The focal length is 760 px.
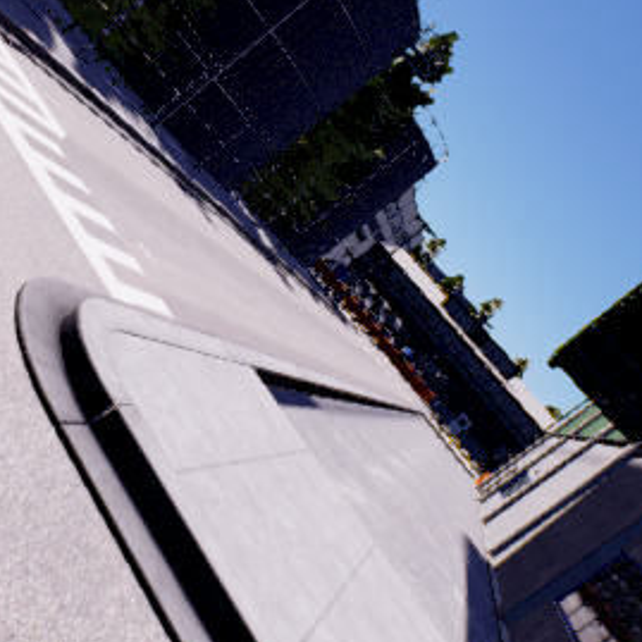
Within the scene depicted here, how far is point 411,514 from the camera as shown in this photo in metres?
15.9

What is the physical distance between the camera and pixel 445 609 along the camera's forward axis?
12077 mm

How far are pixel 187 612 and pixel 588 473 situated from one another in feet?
71.6

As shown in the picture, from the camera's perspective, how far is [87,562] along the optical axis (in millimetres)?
4065

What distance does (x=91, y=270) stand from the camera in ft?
24.8

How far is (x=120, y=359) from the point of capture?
225 inches

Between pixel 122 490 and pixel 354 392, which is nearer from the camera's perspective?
pixel 122 490

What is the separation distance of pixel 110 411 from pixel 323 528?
11.6ft

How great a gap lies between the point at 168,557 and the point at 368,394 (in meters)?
19.9

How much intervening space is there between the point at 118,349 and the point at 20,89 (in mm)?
6491

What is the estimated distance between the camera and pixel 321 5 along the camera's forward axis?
31288 mm

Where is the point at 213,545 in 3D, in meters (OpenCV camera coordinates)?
(-0.71, 1.34, 4.98)

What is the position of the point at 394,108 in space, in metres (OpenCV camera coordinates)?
(4.30, -13.25, 47.50)

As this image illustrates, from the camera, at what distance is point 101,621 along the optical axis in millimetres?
3862

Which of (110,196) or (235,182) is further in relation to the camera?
(235,182)

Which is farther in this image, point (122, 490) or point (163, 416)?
point (163, 416)

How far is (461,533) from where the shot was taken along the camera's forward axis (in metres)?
22.1

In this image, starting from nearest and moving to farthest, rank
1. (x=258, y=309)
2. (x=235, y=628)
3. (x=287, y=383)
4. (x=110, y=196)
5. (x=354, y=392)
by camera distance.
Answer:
(x=235, y=628), (x=110, y=196), (x=287, y=383), (x=258, y=309), (x=354, y=392)

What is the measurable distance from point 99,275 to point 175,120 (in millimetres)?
25477

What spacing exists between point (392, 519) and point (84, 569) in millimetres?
10056

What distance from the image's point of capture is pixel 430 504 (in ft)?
66.2

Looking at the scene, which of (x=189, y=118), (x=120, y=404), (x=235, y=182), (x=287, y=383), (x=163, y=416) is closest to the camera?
(x=120, y=404)

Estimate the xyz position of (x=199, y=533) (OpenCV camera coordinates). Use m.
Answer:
(-0.79, 1.26, 4.89)
